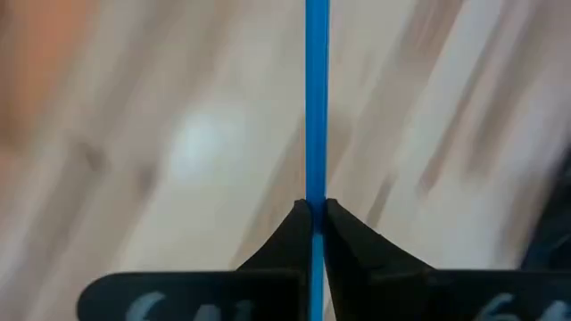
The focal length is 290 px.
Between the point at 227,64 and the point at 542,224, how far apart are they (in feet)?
0.996

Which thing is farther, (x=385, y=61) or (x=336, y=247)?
(x=385, y=61)

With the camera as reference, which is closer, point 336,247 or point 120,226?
point 336,247

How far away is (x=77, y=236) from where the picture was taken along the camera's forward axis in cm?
23.5

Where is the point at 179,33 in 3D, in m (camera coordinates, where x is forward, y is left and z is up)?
(0.238, 0.090, 0.108)

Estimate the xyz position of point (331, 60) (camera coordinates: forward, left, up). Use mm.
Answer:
(242, -36, 87)

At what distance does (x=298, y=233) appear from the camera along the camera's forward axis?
0.251 ft

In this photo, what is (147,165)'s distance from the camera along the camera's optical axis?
0.777 ft

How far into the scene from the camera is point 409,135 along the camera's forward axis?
245 millimetres

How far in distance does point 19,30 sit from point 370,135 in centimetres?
29.9

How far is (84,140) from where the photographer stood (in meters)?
0.235

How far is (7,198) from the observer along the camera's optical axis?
23.3 centimetres

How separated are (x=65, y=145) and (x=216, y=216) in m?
0.136

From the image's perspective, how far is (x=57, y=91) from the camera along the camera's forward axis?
0.234 meters

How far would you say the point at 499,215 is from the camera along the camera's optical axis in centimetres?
24.8

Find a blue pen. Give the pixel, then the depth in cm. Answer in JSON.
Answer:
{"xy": [316, 98], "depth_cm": 9.9}

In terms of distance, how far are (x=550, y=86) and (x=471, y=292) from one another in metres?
0.309
